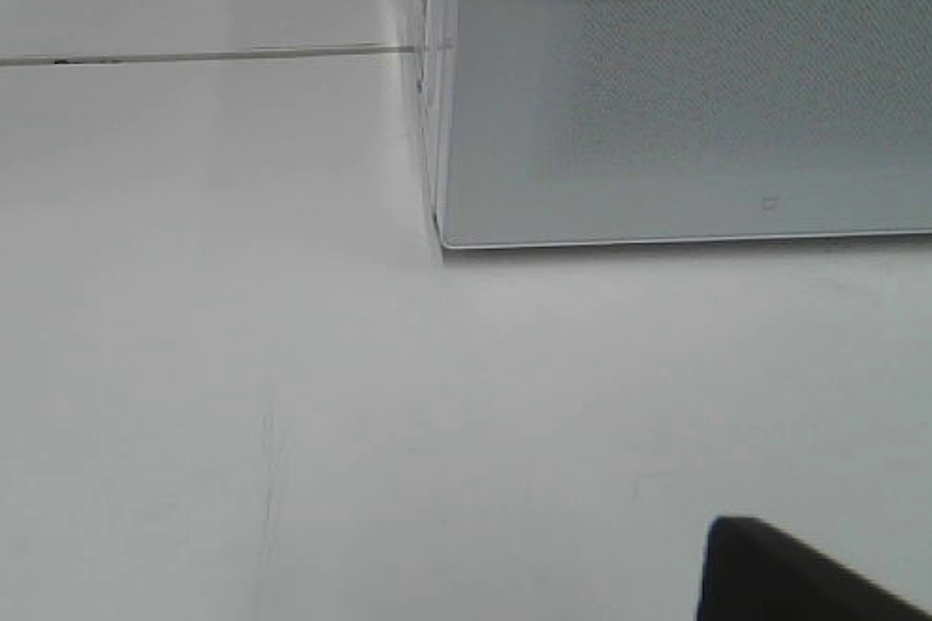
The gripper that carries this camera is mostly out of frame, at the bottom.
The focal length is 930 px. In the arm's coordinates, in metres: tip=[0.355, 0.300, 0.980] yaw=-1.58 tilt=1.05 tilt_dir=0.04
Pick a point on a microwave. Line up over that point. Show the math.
Microwave: pixel (607, 102)
Spot straight below the gripper: below the image
Error right in the image ≈ 0.123 m
Error up in the image ≈ 0.335 m
Image right, in the arm's axes = (cos(yaw), sin(yaw)) = (cos(-1.58), sin(-1.58)) = (-0.009, -1.000)
Image up, in the arm's axes = (-sin(yaw), cos(yaw)) = (1.000, -0.009)
Move = error right × image right + error up × image up = 0.123 × (-0.009, -1.000) + 0.335 × (1.000, -0.009) = (0.334, -0.126) m
New position = tip + move = (0.355, 0.300) + (0.334, -0.126) = (0.689, 0.174) m
Length of the move = √(0.334² + (-0.126)²) = 0.357 m
Lined up before the move (within 0.02 m)? 0.357 ≥ 0.02, so no
